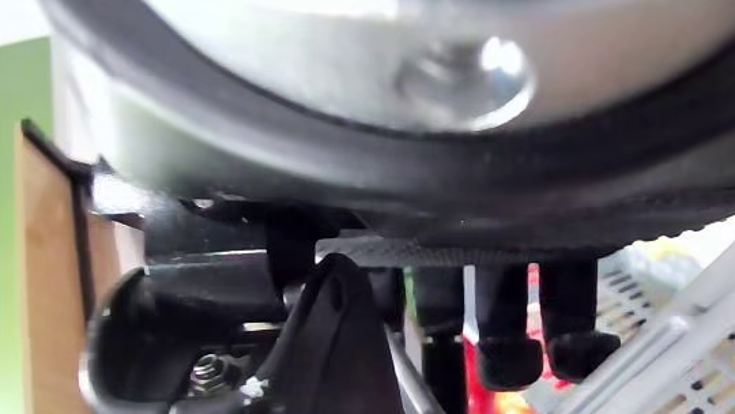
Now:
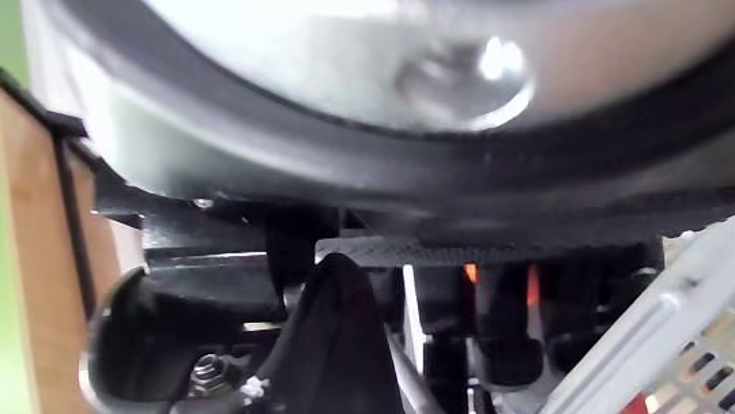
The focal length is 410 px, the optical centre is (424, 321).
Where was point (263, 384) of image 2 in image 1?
on the gripper
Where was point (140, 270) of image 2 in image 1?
on the gripper
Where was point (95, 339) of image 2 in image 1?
on the gripper
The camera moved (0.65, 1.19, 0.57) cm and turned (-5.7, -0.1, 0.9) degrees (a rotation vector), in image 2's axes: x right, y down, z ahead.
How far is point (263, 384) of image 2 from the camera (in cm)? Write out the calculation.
Match in image 1: it moves with the camera, so can't triangulate
Depth: about 4.9 cm
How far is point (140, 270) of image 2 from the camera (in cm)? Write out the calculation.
Match in image 1: it moves with the camera, so can't triangulate
Depth: about 6.0 cm
